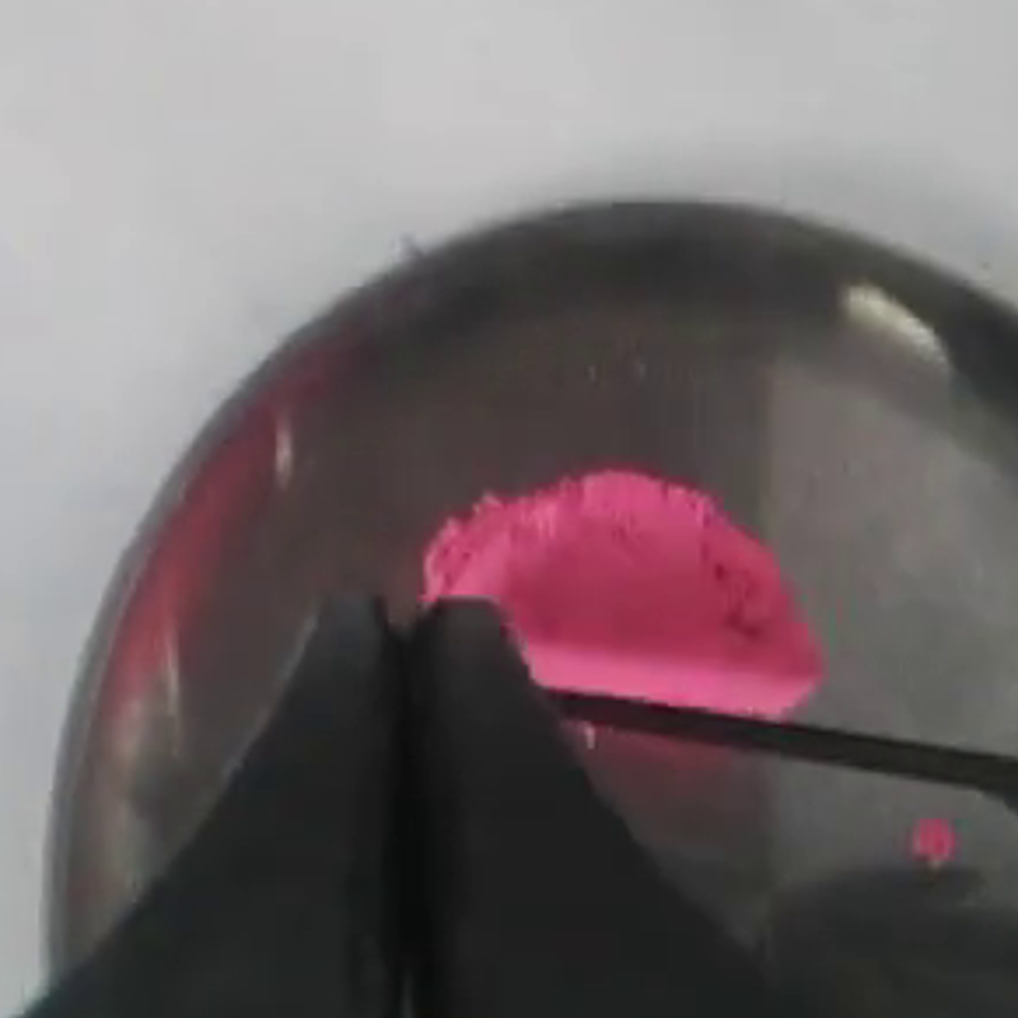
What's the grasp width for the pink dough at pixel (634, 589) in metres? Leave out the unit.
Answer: 0.038
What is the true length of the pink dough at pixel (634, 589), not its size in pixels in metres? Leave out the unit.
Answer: 0.067
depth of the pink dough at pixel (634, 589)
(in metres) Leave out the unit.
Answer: 0.306
